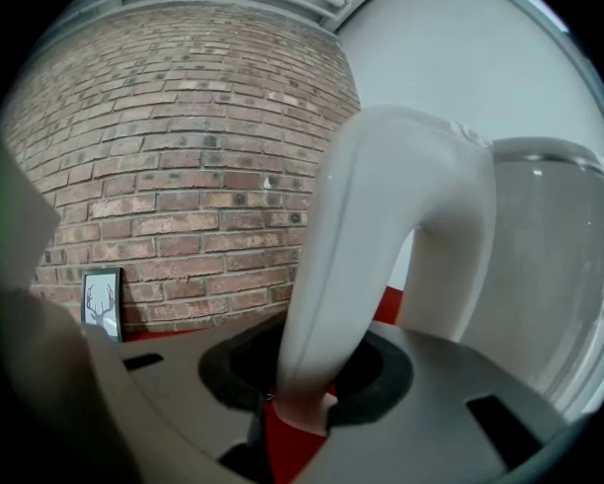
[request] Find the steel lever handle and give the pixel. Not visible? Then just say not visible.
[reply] not visible
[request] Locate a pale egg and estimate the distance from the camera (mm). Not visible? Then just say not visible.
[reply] not visible
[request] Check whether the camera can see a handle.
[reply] Yes
